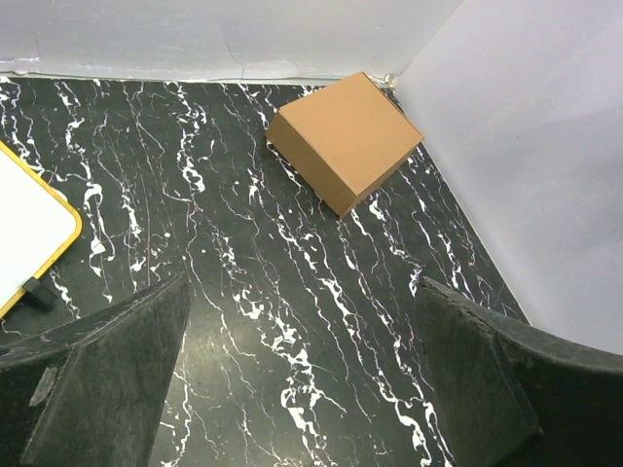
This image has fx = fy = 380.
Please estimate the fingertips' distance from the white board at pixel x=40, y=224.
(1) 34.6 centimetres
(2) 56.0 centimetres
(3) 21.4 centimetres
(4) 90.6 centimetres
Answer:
1
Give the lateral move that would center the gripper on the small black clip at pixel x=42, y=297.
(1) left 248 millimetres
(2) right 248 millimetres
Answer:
1
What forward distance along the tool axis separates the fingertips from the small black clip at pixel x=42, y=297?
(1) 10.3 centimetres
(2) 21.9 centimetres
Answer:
1
